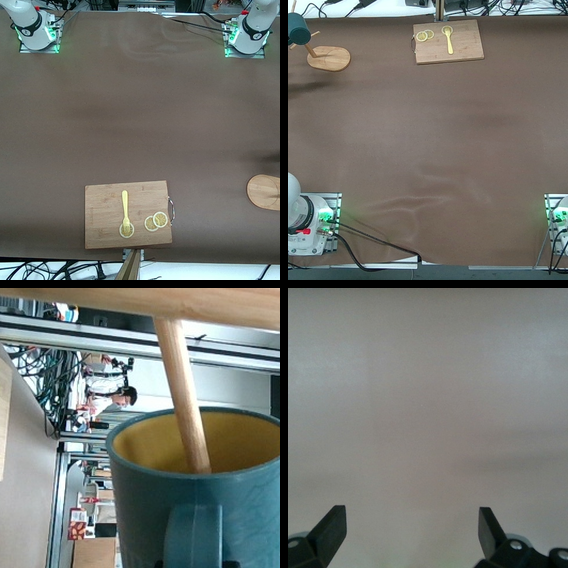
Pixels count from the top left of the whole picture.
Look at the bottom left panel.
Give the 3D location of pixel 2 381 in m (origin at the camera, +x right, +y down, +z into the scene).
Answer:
(-0.267, -0.093, 0.890)

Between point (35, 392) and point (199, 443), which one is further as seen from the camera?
point (35, 392)

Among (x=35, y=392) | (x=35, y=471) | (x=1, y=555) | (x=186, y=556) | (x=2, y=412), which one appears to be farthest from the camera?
(x=35, y=471)

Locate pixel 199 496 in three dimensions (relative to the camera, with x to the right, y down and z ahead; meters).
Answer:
(0.019, 0.023, 0.134)

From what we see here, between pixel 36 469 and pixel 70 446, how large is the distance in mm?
1081

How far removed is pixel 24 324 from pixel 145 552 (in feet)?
2.26

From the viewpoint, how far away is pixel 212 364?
79.7cm

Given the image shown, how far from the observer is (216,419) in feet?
0.64

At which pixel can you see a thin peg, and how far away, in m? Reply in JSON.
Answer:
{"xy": [181, 397], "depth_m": 0.158}

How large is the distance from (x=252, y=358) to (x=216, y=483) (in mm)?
707

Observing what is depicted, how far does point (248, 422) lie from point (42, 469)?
1496 mm

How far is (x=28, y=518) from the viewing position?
54.78 inches

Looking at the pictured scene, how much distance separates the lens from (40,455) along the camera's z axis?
5.056ft

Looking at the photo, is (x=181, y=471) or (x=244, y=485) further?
(x=181, y=471)

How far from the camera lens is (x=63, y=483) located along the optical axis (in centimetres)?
241.9

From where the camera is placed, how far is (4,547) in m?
1.10

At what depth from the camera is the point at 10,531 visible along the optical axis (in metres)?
1.14

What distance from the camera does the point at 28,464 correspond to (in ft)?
4.41
